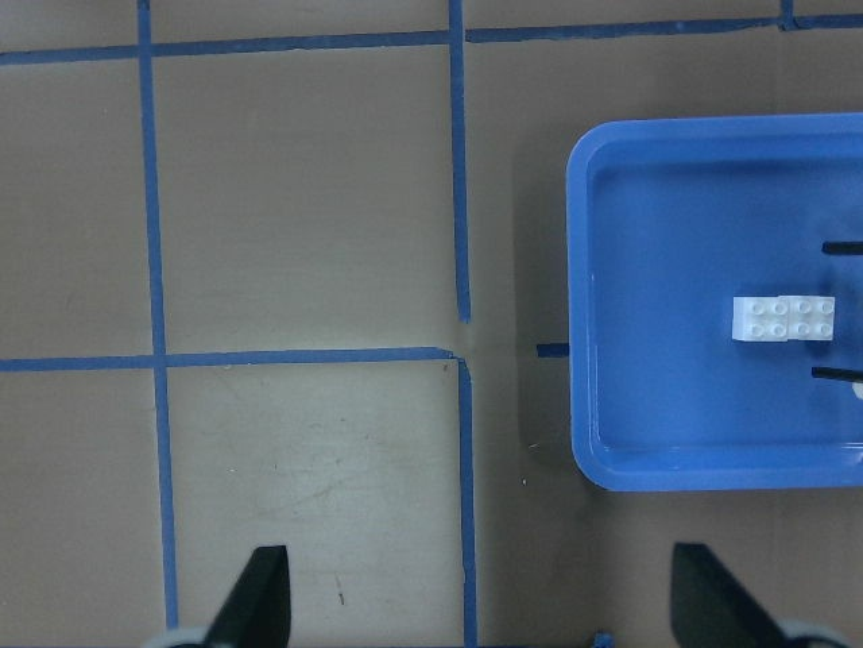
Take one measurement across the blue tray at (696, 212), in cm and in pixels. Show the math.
Real span ≈ 26.2 cm
Edge pixels: (714, 119), (720, 488)
Apparent span = sqrt((720 - 714)^2 + (488 - 119)^2) = 369 px
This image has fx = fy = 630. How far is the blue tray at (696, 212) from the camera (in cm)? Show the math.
Depth = focal length * real span / apparent span = 630 * 26.2 / 369 = 44.7 cm
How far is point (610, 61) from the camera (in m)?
0.47
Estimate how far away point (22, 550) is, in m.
0.51
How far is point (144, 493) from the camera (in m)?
0.50
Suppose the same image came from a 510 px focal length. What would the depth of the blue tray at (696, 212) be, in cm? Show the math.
Depth = focal length * real span / apparent span = 510 * 26.2 / 369 = 36.2 cm
